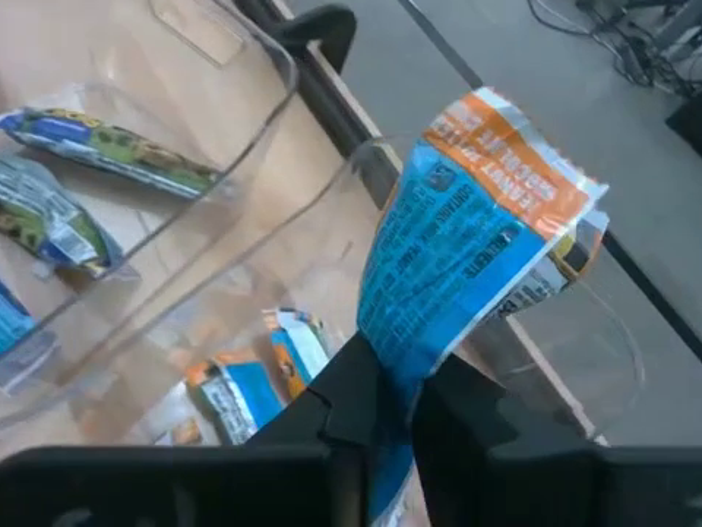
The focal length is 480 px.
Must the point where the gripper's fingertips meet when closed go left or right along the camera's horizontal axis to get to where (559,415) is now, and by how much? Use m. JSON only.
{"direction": "right", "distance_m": 0.133}

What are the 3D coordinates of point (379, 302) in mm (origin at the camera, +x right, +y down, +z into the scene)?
(5, 7, 88)

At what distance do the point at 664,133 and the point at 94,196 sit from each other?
2.56 meters

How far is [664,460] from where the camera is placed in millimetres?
35

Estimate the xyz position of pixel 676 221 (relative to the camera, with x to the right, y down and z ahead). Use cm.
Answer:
(130.2, -16.7, 190.4)

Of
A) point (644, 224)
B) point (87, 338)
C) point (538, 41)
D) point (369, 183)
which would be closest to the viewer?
point (87, 338)

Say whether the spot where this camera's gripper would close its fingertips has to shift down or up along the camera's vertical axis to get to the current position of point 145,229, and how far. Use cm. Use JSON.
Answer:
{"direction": "up", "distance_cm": 4.0}

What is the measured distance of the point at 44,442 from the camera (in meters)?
0.22

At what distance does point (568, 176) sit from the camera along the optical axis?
0.07 m

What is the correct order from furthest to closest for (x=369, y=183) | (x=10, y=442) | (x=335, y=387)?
1. (x=369, y=183)
2. (x=10, y=442)
3. (x=335, y=387)

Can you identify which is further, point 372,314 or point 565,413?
point 565,413

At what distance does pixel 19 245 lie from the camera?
0.25 metres

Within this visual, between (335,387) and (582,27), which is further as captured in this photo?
(582,27)

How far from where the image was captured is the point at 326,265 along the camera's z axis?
0.34 meters

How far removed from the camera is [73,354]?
0.805 ft

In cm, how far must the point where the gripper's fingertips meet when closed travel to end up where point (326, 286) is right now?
21.8

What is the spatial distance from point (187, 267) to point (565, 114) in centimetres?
211.9

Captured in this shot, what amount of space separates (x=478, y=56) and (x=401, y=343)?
225.7cm

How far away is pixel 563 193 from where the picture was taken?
7.2 cm

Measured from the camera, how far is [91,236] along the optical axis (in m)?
0.25

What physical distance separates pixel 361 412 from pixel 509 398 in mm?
23

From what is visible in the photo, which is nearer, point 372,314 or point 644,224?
point 372,314

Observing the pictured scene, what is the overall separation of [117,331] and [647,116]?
8.515 ft

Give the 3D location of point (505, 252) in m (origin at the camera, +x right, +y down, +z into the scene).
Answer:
(0.023, -0.002, 0.071)

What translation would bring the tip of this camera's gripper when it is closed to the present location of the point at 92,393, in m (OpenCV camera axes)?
(-0.142, 0.047, 0.132)

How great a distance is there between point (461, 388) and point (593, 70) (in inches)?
105.29

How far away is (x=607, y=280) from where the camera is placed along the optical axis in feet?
5.36
